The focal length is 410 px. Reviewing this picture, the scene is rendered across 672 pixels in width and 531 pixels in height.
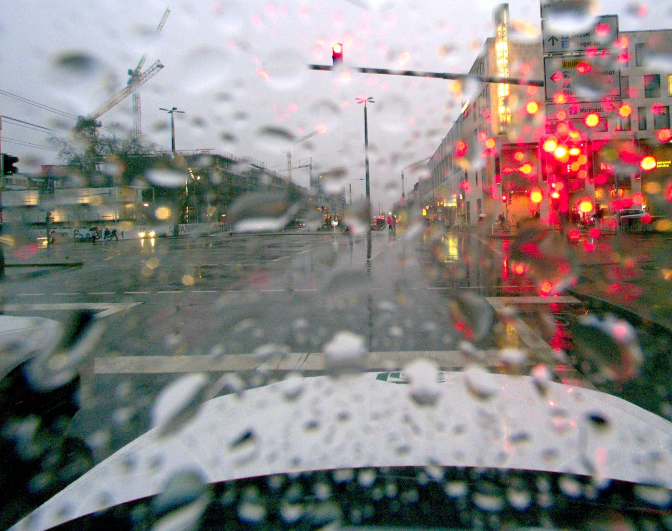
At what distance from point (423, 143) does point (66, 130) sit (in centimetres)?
4749

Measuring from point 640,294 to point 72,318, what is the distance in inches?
302

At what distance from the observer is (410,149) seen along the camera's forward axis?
5469 cm

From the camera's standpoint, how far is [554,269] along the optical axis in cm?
1043

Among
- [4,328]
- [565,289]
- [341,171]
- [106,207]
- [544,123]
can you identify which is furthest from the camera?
[106,207]

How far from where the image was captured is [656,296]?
20.1 ft

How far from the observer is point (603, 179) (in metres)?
43.0

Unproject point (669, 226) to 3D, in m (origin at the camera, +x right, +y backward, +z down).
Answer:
(19.41, -21.10, -2.07)

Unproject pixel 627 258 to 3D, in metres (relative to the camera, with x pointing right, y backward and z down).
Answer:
(8.12, -10.34, -0.13)

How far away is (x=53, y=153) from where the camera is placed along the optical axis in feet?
42.1

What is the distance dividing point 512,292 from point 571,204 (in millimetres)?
54270

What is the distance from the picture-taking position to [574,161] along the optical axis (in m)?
43.5

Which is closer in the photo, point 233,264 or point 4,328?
point 4,328

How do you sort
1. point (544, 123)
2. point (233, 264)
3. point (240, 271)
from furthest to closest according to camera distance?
point (233, 264) → point (240, 271) → point (544, 123)

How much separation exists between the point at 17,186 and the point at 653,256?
18205 mm

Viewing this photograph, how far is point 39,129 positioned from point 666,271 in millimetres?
16539

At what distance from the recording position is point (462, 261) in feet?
181

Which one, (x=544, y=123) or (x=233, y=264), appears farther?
(x=233, y=264)

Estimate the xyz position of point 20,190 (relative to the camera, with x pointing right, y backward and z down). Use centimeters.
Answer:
(-833, -1267, -213)

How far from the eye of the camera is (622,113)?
948 cm

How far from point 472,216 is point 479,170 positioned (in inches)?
312

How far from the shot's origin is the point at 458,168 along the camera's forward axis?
53.8 m

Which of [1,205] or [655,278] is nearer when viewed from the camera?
[655,278]
